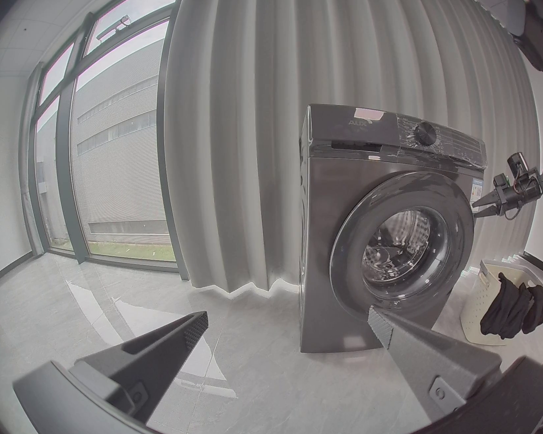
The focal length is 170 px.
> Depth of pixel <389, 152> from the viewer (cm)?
33.5 cm
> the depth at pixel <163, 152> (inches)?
33.6 in
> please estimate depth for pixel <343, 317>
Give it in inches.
18.7 in
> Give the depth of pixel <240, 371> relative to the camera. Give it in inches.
19.7 in
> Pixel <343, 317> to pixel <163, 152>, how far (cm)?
115.2 cm
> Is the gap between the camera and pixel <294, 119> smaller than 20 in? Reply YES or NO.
NO
